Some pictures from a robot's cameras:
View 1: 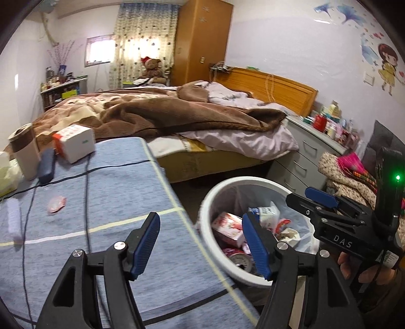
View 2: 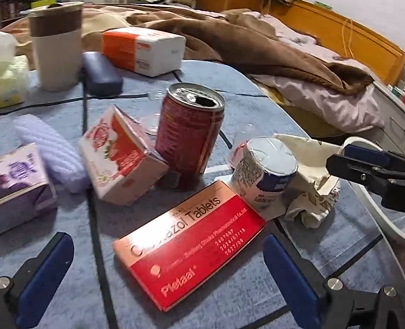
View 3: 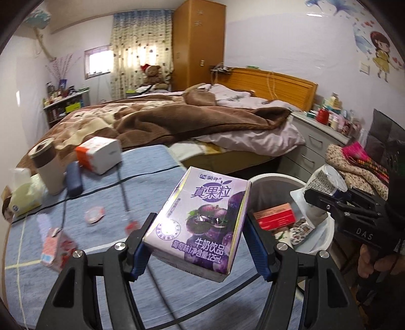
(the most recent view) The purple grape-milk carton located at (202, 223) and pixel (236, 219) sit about 0.8 inches from each other.
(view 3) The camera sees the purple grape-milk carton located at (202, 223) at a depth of 3.5 inches.
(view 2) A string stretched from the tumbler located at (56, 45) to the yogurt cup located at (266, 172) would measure 12.2 inches.
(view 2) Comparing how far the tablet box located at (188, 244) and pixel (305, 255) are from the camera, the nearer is the tablet box located at (188, 244).
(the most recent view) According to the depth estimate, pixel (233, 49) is 59.7 inches from the camera.
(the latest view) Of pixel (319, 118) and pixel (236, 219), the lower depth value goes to pixel (236, 219).
